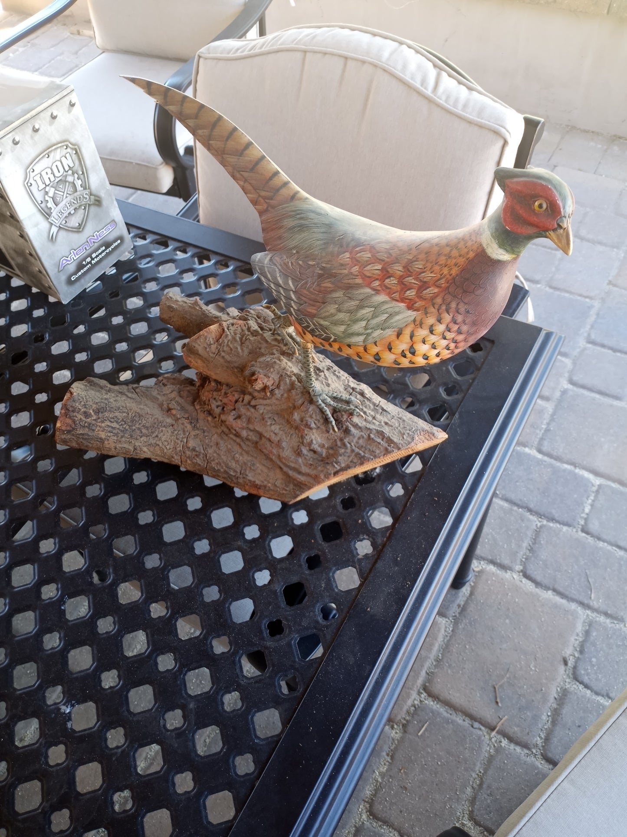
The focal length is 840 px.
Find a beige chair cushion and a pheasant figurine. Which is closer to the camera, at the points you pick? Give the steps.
Beige chair cushion: pixel (354, 128), depth ≈ 117.8 cm
Pheasant figurine: pixel (377, 260), depth ≈ 82.2 cm
Compare the depths: 82.2 < 117.8
Answer: pheasant figurine
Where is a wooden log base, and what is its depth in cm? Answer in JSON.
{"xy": [240, 411], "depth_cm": 92.4}
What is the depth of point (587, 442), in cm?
161.9
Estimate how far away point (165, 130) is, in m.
1.56
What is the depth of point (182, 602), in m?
0.88
